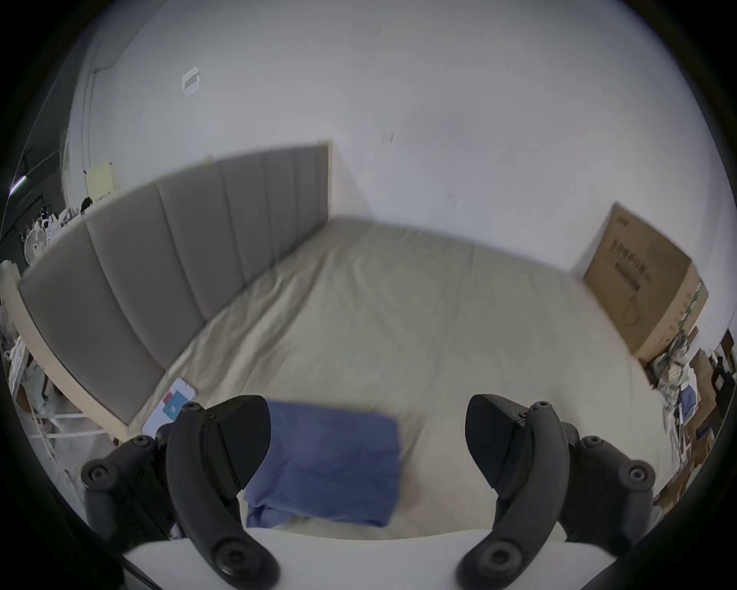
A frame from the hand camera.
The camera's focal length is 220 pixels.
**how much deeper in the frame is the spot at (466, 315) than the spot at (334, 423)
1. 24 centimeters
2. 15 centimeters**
1

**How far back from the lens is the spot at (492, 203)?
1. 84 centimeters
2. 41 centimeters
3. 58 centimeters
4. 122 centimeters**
1

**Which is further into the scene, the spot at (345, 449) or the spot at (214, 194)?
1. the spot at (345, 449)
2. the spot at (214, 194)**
2

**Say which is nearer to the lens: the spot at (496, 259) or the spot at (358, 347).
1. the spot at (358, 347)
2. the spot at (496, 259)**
1

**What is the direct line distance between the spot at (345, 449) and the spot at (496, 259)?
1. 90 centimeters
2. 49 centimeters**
1

